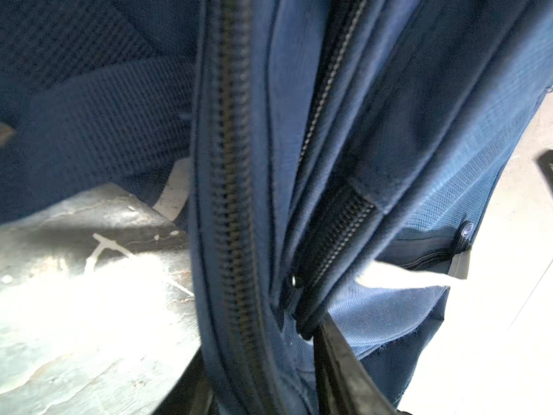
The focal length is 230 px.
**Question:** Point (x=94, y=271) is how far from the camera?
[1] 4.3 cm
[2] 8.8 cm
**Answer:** [2]

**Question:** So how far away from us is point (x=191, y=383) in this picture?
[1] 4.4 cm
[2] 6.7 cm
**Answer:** [2]

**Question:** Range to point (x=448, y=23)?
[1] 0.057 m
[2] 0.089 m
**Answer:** [1]

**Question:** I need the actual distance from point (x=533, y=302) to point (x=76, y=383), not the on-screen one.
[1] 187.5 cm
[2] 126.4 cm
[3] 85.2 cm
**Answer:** [3]

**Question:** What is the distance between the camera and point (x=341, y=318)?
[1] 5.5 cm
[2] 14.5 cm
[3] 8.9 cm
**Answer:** [2]

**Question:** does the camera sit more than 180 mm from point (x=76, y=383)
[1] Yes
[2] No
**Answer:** [2]

